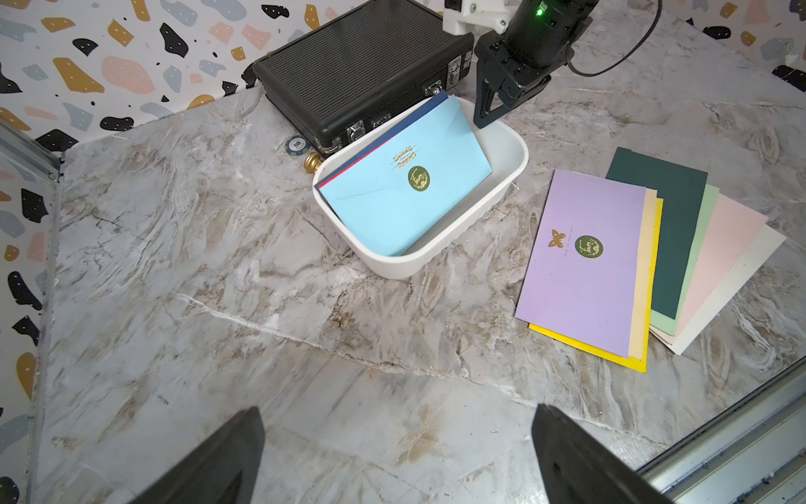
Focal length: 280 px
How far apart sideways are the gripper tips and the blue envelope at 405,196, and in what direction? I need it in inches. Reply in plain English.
Close to 0.4 inches to the right.

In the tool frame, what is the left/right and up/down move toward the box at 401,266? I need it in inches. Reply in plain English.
Aligning the claw with the box at 401,266 in the gripper's own frame takes 0.2 inches to the right and 2.1 inches down.

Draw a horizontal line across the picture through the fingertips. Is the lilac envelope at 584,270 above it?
Yes.

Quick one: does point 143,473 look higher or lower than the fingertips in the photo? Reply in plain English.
Point 143,473 is lower in the photo.

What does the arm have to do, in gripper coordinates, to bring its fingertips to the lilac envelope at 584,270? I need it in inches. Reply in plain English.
Move the gripper 8.8 inches to the right, 2.8 inches down and 9.2 inches forward.

